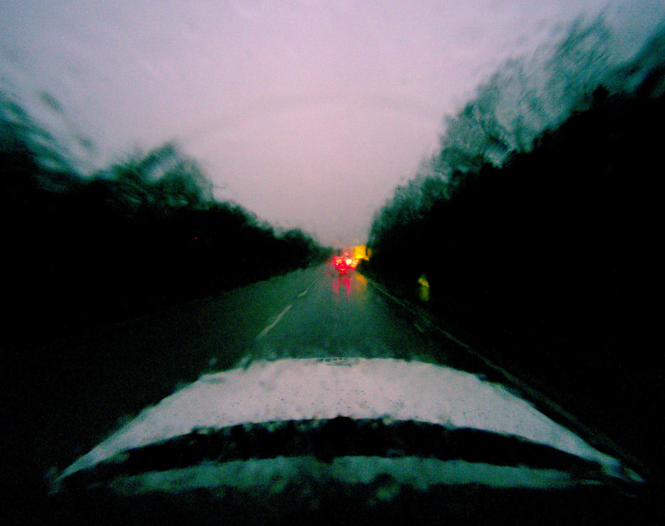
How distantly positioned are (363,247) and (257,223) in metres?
28.8

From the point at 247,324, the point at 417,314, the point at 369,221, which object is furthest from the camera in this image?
the point at 369,221

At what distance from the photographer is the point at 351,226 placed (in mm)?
57212

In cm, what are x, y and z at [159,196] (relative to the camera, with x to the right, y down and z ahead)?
(-1069, -409, 1647)

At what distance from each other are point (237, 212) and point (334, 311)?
25.4 m

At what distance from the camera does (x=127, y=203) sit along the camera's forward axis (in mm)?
15047

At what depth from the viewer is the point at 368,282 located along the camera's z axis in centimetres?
5749

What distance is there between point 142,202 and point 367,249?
151 ft

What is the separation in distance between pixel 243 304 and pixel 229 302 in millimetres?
736

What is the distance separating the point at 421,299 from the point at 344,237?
49.2 meters

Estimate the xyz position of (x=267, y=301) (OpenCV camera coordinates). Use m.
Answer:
(-2.40, 1.40, 9.82)

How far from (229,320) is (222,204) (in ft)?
73.7

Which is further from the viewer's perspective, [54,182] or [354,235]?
[354,235]

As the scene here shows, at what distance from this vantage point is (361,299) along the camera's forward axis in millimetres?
57280

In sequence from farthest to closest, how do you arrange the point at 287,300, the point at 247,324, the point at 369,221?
1. the point at 369,221
2. the point at 287,300
3. the point at 247,324

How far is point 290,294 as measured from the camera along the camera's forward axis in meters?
11.6

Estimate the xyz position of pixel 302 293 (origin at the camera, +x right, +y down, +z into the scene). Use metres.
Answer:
(-1.30, 1.34, 11.79)

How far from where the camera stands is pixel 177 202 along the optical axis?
19707mm

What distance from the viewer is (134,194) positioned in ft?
52.7

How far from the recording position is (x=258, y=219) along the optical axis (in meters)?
35.9

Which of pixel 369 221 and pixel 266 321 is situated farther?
pixel 369 221

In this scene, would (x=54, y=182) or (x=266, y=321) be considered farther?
(x=54, y=182)

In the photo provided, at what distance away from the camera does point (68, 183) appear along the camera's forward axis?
11378mm
